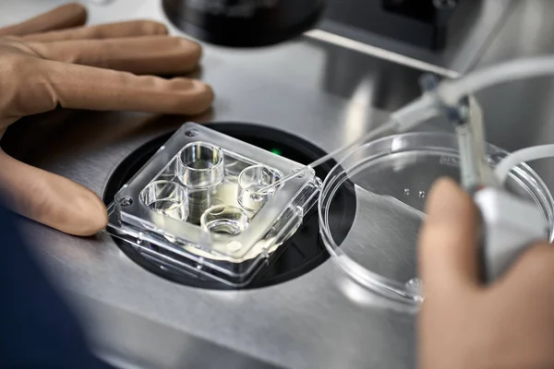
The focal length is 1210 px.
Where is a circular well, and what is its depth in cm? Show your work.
Pixel: (166, 199)
Edges: (143, 189), (187, 208)
Span in the image = √((187 − 143)² + (208 − 189)²) = 48 px
Actual span ≈ 2.0 cm
Distance = focal length × actual span / span in the image = 1210 × 2.0 / 48 = 50.4 cm
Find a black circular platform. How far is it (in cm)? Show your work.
Pixel: (292, 250)
Edges: (105, 193), (353, 217)
Span in the image = √((353 − 105)² + (217 − 193)²) = 249 px
Actual span ≈ 10.1 cm
Distance = focal length × actual span / span in the image = 1210 × 10.1 / 249 = 49.1 cm
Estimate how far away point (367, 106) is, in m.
0.549
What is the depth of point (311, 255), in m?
0.473
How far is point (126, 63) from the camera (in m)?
0.545
